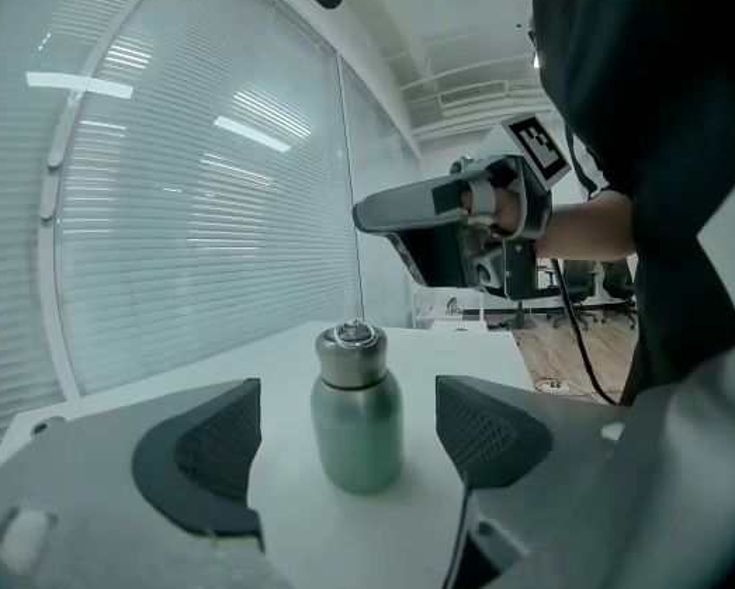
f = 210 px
**Are the camera and the bottle at 356,416 separated by more than 30 cm? Answer in JSON.**
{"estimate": false}

**In three-dimensional space, how far apart are pixel 276,430 and the bottle at 356,416 in cm? Answer in JSON.**
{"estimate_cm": 16.0}

**quick q: pixel 276,430 farther from cam than pixel 342,442? Answer in JSON.**
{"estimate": true}

**How do pixel 353,312 and pixel 193,367 compare, which is closer to the camera? Answer in JSON.**
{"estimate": "pixel 193,367"}

**Say which is more distant from the camera: pixel 316,214 or pixel 350,390. Answer in JSON.**
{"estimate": "pixel 316,214"}

